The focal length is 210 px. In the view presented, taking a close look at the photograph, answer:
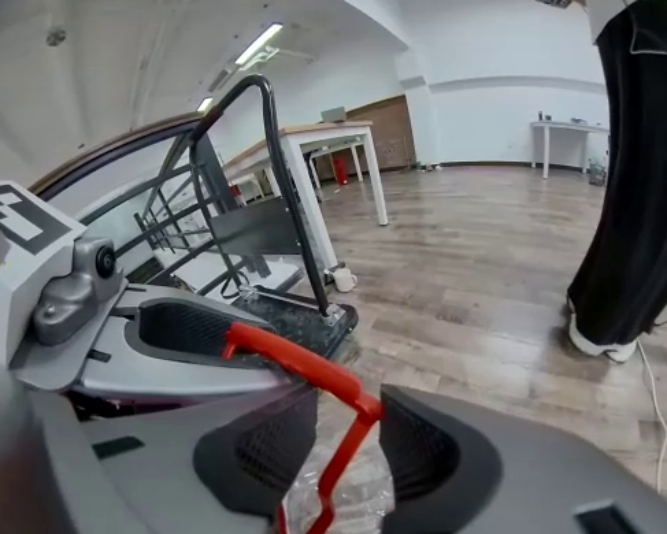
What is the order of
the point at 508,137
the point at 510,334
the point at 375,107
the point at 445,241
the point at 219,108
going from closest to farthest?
the point at 219,108, the point at 510,334, the point at 445,241, the point at 508,137, the point at 375,107

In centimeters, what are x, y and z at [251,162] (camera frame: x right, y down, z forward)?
(-41.8, -53.5, 97.1)

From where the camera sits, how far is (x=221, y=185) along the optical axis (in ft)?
2.952

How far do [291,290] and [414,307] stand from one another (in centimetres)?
66.9

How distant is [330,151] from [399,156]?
1347 millimetres

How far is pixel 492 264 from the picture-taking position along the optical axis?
0.824 m

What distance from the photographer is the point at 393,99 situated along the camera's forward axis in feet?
10.266

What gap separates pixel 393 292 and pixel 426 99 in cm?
366.3

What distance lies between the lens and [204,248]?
87.9cm

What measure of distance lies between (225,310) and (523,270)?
1.103 m

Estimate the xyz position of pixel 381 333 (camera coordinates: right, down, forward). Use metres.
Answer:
(0.172, 0.238, 0.705)

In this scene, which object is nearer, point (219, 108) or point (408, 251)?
point (219, 108)

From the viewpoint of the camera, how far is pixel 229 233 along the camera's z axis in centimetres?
65.0

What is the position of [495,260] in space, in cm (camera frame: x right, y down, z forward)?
(77.9, -4.3, 83.9)

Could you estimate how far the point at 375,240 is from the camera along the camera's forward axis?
1.388 metres

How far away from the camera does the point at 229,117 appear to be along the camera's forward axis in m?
5.112

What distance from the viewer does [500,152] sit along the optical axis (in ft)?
8.413

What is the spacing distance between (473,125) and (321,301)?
391.4 cm

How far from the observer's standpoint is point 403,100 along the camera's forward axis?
3059 mm

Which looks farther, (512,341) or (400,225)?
(400,225)

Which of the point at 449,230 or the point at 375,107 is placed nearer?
the point at 449,230

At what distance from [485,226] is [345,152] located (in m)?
3.712

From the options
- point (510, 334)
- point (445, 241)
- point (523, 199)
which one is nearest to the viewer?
point (510, 334)
